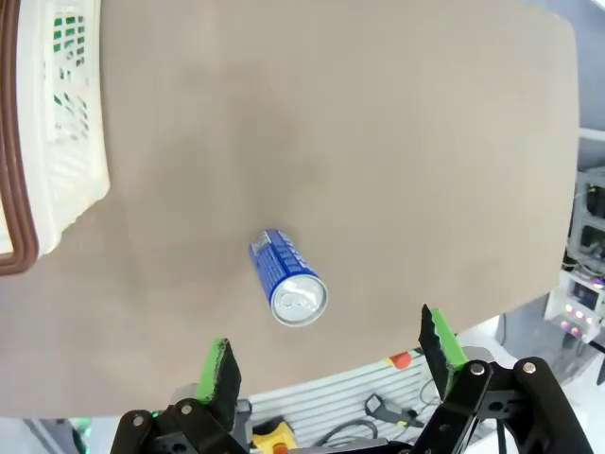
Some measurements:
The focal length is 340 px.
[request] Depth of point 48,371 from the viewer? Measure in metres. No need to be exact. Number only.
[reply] 0.38
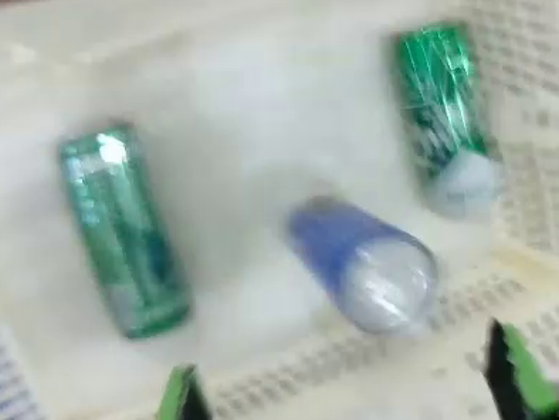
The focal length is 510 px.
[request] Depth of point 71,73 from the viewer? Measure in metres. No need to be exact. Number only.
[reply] 0.31
